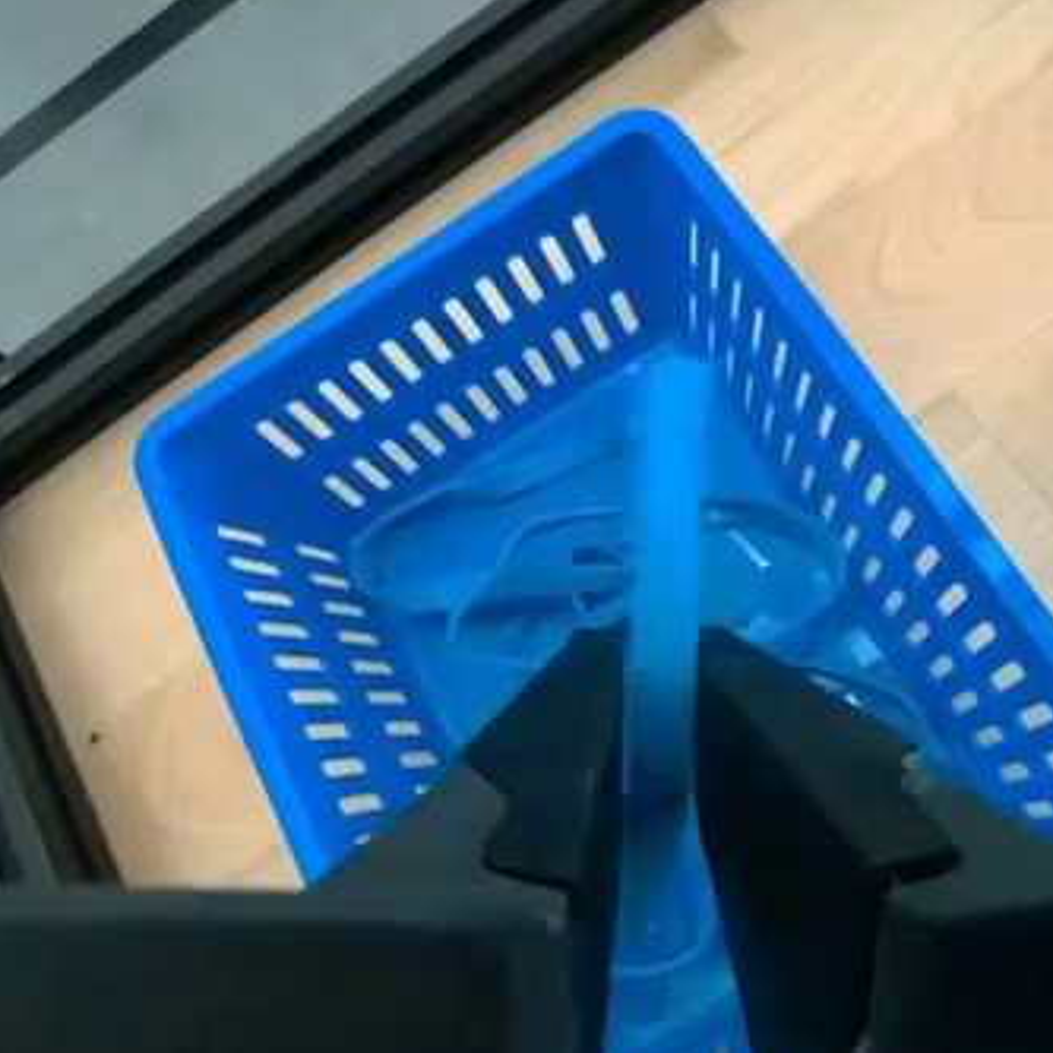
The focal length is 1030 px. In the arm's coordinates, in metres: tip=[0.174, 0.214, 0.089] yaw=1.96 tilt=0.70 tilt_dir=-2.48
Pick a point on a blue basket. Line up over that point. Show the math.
Blue basket: at (264, 504)
Where the gripper would land: (719, 763)
Error right in the picture ~ -0.085 m
Error up in the picture ~ 0.049 m
Picture right, in the arm's axes = (cos(yaw), sin(yaw)) = (cos(1.96), sin(1.96)) = (-0.379, 0.925)
Picture up, in the arm's axes = (-sin(yaw), cos(yaw)) = (-0.925, -0.379)
Move = error right * picture right + error up * picture up = -0.085 * (-0.379, 0.925) + 0.049 * (-0.925, -0.379) = (-0.013, -0.097) m
Target = tip + move = (0.174, 0.214) + (-0.013, -0.097) = (0.161, 0.117) m
Distance to move = sqrt((-0.013)**2 + (-0.097)**2) = 0.098 m
Lined up already (within 0.02 m)? 0.098 >= 0.02, so no
